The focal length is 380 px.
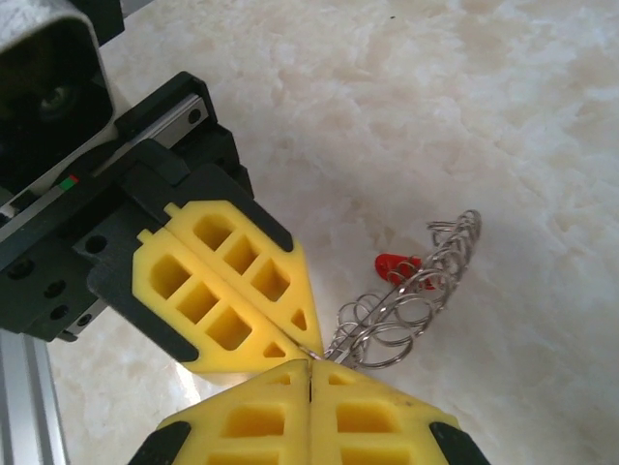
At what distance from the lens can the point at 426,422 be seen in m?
0.063

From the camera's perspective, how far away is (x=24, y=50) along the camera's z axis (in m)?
0.068

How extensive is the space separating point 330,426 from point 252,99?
0.371m

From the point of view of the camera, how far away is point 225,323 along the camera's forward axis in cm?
11.3

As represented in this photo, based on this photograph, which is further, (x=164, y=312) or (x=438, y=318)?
(x=438, y=318)

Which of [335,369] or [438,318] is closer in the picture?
[335,369]

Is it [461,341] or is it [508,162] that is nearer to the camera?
[461,341]

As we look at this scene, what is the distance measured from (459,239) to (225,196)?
7.55 inches

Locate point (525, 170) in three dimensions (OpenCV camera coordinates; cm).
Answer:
(16.0, -4.9, 28.0)

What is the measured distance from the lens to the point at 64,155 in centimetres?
10.1

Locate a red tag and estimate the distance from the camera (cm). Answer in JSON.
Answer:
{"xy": [392, 264], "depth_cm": 26.1}

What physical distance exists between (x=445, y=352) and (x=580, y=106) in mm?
222

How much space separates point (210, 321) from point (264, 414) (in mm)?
43

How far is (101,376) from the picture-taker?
0.942ft

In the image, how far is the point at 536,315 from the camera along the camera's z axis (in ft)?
0.771

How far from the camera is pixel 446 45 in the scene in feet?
1.169

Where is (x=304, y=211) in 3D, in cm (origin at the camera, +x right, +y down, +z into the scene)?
(-0.5, -2.0, 31.1)

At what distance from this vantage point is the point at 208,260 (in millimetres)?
113
